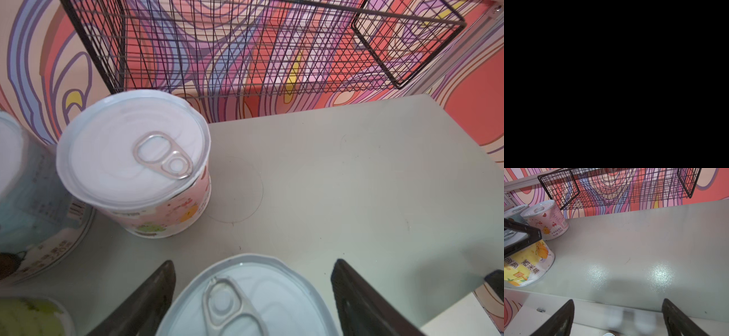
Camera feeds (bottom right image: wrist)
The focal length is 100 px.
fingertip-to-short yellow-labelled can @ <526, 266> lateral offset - left: 13.1 centimetres
